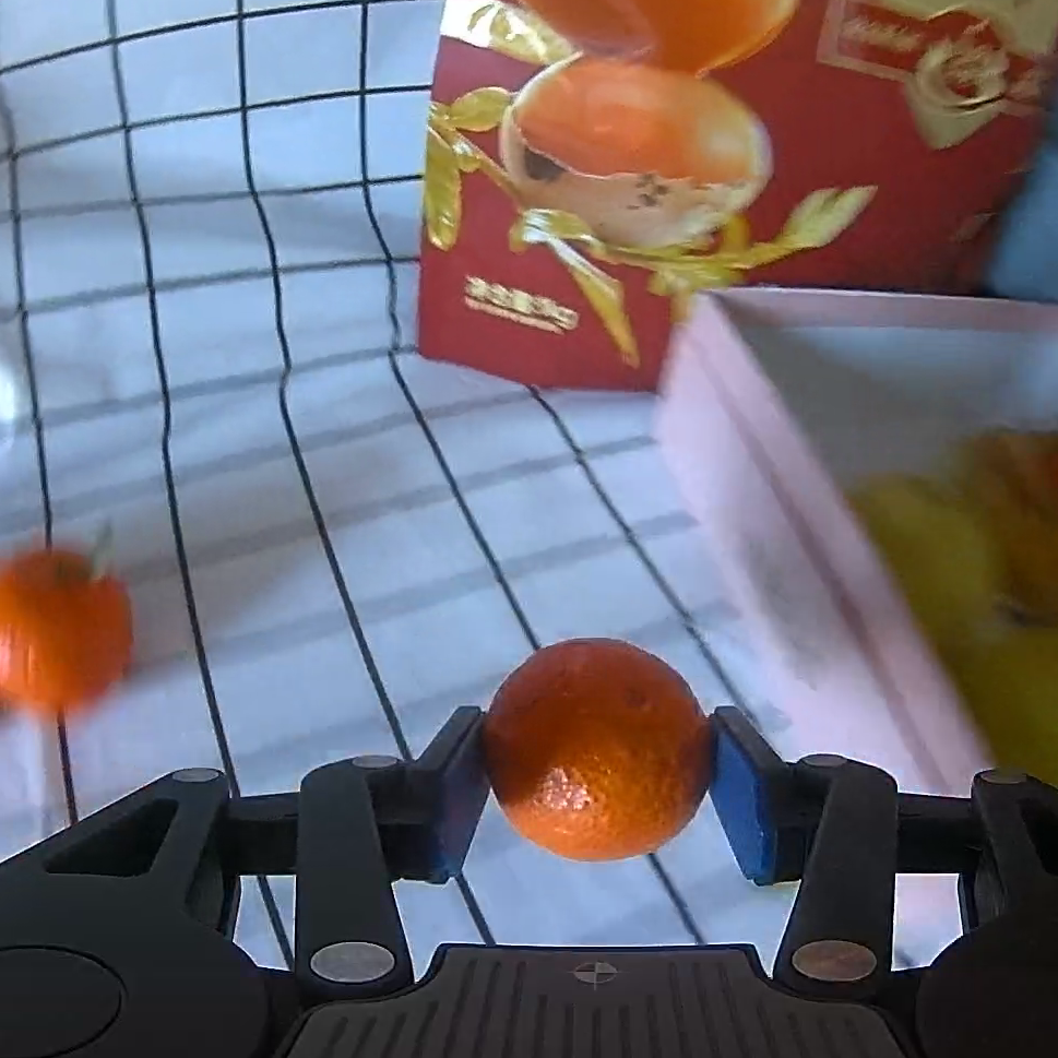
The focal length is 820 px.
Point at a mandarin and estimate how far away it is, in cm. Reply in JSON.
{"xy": [599, 746], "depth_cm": 12.8}
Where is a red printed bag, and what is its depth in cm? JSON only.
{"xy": [699, 80], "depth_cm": 22.6}
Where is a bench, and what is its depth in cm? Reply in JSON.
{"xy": [153, 298], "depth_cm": 24.5}
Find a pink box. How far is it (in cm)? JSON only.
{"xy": [764, 484], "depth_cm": 23.0}
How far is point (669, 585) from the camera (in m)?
0.260
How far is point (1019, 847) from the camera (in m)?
0.073
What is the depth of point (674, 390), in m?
0.282
